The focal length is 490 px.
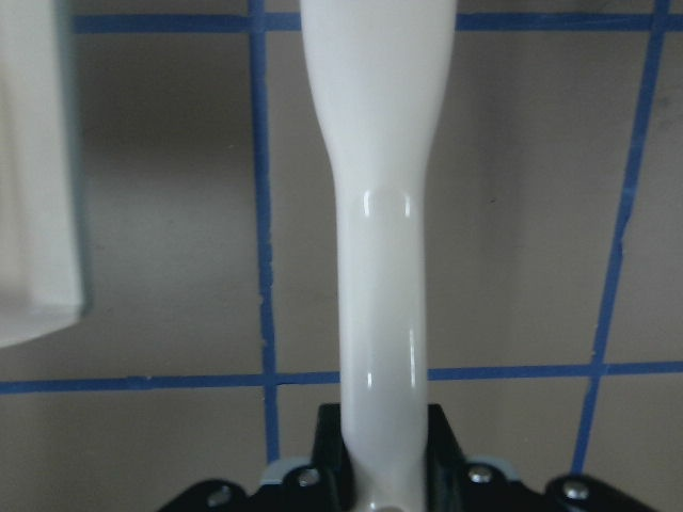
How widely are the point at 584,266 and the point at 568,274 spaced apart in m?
0.012

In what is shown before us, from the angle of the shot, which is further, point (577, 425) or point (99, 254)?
point (577, 425)

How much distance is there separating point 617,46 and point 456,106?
0.345 ft

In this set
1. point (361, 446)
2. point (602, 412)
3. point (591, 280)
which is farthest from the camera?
point (602, 412)

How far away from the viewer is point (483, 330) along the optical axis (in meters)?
0.360

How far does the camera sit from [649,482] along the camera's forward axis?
0.410m

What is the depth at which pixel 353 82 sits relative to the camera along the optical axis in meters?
0.127

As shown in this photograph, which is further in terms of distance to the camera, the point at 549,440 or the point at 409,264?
the point at 549,440

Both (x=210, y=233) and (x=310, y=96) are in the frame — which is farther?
(x=210, y=233)

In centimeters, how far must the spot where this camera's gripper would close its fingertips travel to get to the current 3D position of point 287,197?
19.7

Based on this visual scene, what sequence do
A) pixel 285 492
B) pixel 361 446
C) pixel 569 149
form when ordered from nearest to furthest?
pixel 285 492 → pixel 361 446 → pixel 569 149

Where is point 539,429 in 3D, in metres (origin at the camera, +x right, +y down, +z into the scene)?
(0.151, 0.139, 0.388)

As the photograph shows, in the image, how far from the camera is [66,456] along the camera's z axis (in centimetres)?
37.6

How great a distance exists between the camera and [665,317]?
1.194ft

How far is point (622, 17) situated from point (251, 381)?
34.4cm

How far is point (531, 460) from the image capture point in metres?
0.396

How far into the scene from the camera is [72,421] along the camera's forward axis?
36.7 cm

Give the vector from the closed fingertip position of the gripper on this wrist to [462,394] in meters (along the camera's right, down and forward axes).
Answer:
(0.076, 0.048, 0.216)

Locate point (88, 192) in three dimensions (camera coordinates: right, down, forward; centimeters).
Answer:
(-16.7, -3.9, 31.7)

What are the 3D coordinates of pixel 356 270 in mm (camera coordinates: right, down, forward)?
(2, 5, 131)

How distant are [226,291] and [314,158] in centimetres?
11.0

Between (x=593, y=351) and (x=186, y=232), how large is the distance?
308mm

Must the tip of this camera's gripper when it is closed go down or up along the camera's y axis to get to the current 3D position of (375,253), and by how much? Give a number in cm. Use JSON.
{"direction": "up", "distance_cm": 6.0}

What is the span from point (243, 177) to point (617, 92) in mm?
245

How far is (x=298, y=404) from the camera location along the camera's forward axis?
37.1cm

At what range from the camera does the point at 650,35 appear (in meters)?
0.303

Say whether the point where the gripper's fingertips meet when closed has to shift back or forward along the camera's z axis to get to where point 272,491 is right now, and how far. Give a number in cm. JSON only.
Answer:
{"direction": "back", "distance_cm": 4.9}
